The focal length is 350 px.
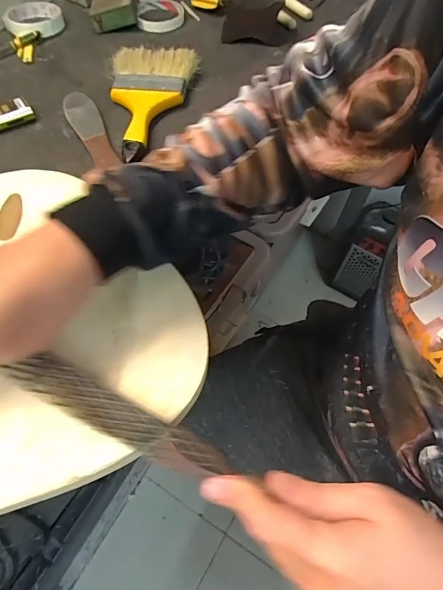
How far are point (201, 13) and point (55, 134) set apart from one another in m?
0.357

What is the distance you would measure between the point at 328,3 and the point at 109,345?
0.725 meters

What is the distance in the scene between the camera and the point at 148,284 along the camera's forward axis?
0.314 metres

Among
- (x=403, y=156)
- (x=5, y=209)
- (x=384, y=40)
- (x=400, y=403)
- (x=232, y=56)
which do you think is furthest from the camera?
(x=232, y=56)

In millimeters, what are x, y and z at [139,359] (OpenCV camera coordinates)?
(-67, 53, 286)

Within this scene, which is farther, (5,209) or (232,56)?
(232,56)

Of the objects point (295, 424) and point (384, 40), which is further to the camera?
point (295, 424)

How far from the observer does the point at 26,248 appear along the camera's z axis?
9.63 inches

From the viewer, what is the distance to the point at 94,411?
24.8cm

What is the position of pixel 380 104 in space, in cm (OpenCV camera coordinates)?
(10.1, -12.0, 23.0)

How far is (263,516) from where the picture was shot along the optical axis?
20.2 centimetres

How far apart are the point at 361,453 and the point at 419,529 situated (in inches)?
6.26

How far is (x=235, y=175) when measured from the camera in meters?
0.298

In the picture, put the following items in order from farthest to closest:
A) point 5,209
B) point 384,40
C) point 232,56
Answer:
point 232,56 → point 5,209 → point 384,40

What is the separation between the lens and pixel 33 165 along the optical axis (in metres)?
0.449

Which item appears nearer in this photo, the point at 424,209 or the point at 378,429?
the point at 424,209

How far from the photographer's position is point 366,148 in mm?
268

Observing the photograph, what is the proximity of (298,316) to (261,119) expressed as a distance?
0.945 m

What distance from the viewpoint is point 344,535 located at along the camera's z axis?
197mm

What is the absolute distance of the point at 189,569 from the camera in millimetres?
860

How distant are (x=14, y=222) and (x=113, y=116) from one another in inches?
8.84

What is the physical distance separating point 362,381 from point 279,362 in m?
0.146

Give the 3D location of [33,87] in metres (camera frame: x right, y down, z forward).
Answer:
(-0.270, -0.296, 0.523)
